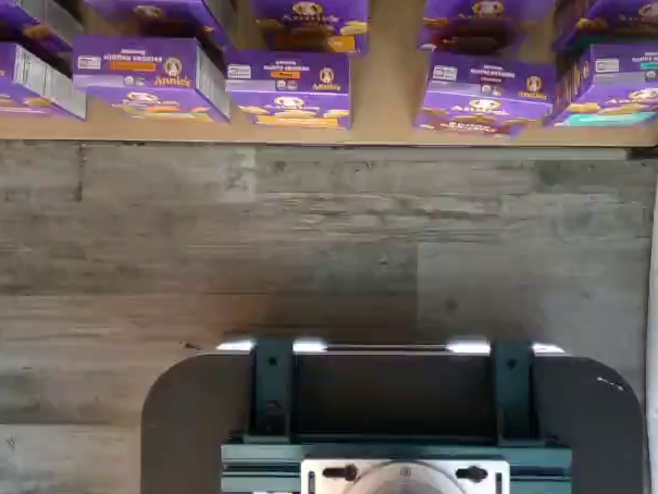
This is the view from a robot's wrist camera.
which farther the dark mount seen at (x=396, y=418) vs the grey wood floor seen at (x=314, y=233) - the grey wood floor
measured depth of the spot at pixel (x=287, y=262) - 100.2 cm
the spot at pixel (x=260, y=406) distance from lens - 63.9 cm
depth reading for the spot at pixel (x=184, y=457) - 66.2 cm
the spot at pixel (x=39, y=257) camera distance - 102.2 cm
the grey wood floor seen at (x=314, y=233) to the dark mount seen at (x=396, y=418) straight line - 40.1 cm
the spot at pixel (x=558, y=177) depth - 98.0 cm
